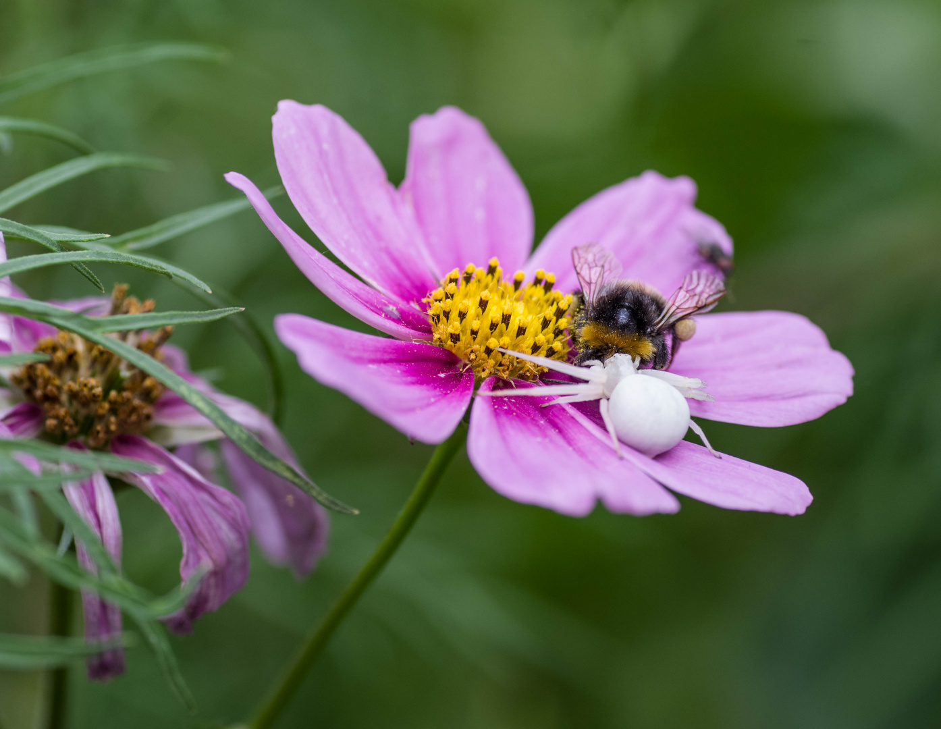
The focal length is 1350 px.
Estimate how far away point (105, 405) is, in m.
0.125
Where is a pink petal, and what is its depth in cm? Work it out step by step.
Location: (109, 533)
Edge pixels: (81, 445), (107, 680)
Apparent span = sqrt((107 - 81)^2 + (680 - 445)^2) = 236 px
True span ≈ 2.0 cm
Depth = focal length * true span / apparent span = 1350 * 2.0 / 236 = 11.4 cm
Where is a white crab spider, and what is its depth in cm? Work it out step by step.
Location: (627, 399)
Edge pixels: (501, 351), (721, 456)
Apparent span = sqrt((721 - 501)^2 + (456 - 351)^2) = 244 px
True span ≈ 2.2 cm
Depth = focal length * true span / apparent span = 1350 * 2.2 / 244 = 12.2 cm
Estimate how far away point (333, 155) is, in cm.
13.9
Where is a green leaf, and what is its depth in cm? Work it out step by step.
Location: (183, 223)
Edge pixels: (112, 246), (283, 189)
Apparent span = sqrt((283 - 112)^2 + (246 - 189)^2) = 180 px
True span ≈ 1.6 cm
Depth = focal length * true span / apparent span = 1350 * 1.6 / 180 = 12.0 cm
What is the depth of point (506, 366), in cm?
13.8
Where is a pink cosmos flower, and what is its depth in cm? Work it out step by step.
Location: (462, 317)
Edge pixels: (227, 176), (810, 496)
Apparent span = sqrt((810 - 227)^2 + (496 - 176)^2) = 665 px
True span ≈ 6.9 cm
Depth = focal length * true span / apparent span = 1350 * 6.9 / 665 = 14.0 cm
